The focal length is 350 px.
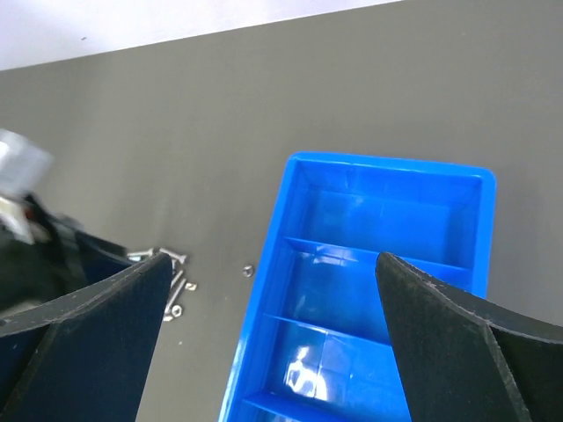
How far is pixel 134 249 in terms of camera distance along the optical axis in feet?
1.624

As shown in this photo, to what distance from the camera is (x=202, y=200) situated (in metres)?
0.488

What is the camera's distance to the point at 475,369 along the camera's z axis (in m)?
0.074

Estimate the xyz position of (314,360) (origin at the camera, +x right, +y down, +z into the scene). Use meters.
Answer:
(0.036, 0.158, 0.372)

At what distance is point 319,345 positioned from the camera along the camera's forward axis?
375 millimetres

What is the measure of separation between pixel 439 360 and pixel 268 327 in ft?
0.940

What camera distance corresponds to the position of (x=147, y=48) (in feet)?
2.099

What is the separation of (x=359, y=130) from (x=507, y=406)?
1.372 ft

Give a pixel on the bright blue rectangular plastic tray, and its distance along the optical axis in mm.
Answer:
(387, 163), 338 mm

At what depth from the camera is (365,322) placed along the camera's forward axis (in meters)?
0.369

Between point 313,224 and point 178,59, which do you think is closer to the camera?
point 313,224

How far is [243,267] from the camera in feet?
1.435

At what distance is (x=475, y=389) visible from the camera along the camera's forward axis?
7.4 cm

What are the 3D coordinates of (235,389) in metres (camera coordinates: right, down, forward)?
(-0.042, 0.159, 0.310)

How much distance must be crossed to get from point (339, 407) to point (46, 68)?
2.745ft

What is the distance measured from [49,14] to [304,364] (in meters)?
0.717

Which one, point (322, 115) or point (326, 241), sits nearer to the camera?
point (326, 241)

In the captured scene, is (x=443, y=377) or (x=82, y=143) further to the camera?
(x=82, y=143)
